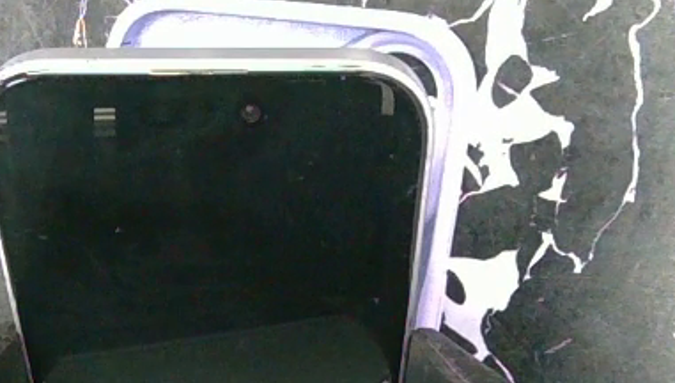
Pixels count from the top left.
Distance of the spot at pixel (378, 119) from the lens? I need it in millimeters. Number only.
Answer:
127
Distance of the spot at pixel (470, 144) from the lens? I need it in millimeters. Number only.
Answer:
156
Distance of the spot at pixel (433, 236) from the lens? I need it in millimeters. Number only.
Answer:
160
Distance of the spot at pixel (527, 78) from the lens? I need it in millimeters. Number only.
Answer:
150
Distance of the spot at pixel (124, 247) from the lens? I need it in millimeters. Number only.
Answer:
128
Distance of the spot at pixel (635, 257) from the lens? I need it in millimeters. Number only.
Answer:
152
